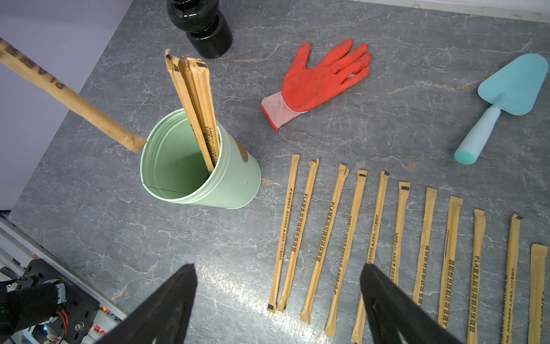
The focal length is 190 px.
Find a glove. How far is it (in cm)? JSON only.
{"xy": [312, 86], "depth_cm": 36.8}
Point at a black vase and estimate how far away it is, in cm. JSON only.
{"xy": [195, 16], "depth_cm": 35.3}
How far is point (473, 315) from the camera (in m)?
0.253
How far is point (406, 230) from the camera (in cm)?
29.4
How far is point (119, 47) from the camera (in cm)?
52.1
